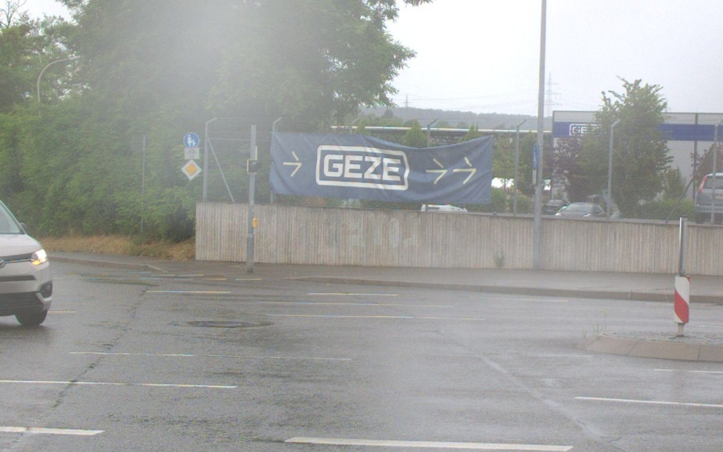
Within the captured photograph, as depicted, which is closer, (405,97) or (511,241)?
(511,241)

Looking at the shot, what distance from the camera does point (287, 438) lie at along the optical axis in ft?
40.1

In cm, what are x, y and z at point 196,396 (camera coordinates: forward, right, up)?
(1465, -131, -133)

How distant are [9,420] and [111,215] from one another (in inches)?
2081

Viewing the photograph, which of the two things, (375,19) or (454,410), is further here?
(375,19)

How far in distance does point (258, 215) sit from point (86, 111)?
92.0ft

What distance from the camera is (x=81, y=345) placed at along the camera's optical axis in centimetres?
2012

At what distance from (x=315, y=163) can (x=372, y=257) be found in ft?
9.62

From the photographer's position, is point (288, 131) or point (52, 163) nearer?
point (288, 131)

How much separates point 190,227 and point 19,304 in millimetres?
30465

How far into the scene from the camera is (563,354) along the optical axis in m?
19.1

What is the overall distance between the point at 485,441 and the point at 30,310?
12.2 meters

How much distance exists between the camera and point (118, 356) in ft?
61.3

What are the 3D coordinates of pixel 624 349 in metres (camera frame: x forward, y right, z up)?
(19.28, 2.74, -1.27)

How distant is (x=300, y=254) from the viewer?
1768 inches

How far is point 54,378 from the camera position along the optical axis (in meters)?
16.3

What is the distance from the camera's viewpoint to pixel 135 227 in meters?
62.9

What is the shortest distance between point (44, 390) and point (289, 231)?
3029 centimetres

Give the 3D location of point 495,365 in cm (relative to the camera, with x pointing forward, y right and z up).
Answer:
(1774, 128, -133)

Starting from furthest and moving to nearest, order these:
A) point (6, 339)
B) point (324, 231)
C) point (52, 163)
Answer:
point (52, 163), point (324, 231), point (6, 339)

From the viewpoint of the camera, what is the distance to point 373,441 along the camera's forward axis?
39.4 ft

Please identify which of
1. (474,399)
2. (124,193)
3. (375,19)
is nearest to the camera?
(474,399)

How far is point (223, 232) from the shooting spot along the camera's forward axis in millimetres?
46857
